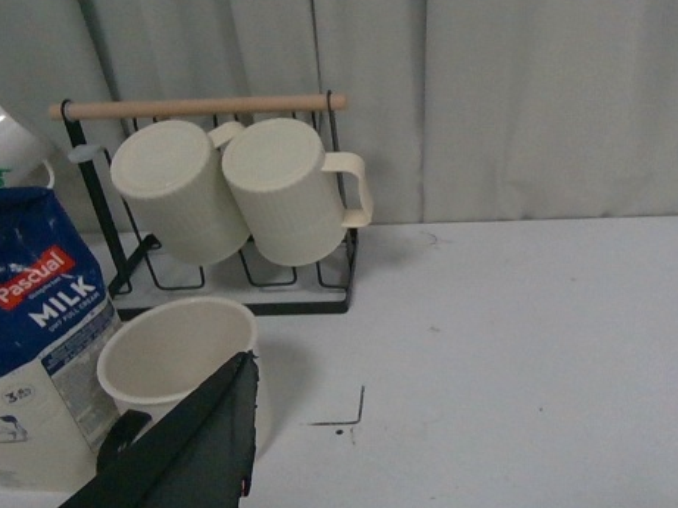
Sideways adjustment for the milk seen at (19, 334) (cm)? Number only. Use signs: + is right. -22.6
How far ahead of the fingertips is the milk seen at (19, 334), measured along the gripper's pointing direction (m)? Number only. 0.164
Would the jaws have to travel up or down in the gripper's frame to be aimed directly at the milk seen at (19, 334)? down
